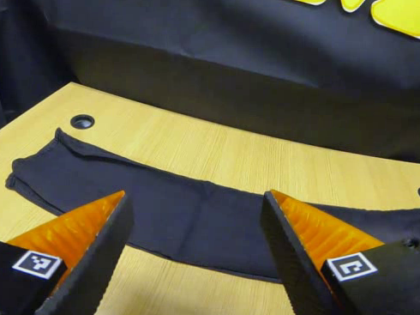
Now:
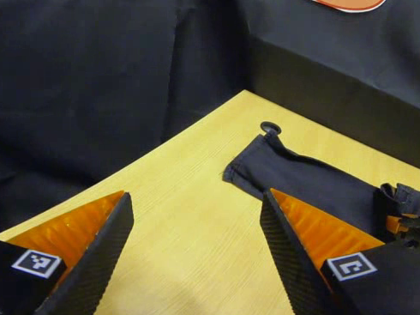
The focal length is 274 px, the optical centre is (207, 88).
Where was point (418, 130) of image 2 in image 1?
[271, 96]
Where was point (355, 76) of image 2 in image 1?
[160, 47]
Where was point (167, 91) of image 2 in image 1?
[4, 98]
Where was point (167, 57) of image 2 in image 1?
out of view
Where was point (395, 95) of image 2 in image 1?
[215, 60]
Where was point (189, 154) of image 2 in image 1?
out of view
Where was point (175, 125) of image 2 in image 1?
hidden
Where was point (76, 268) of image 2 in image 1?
on the gripper
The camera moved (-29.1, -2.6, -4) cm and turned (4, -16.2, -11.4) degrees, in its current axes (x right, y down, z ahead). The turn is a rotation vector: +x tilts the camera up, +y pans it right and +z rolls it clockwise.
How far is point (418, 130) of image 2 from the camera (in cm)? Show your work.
Same point in image 1: (271, 96)
Lens distortion: too large to triangulate
Depth by eye: about 55.6 cm
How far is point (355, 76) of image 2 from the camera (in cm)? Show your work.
Same point in image 1: (160, 47)
Lens distortion: too large to triangulate
Depth by eye: about 61.9 cm
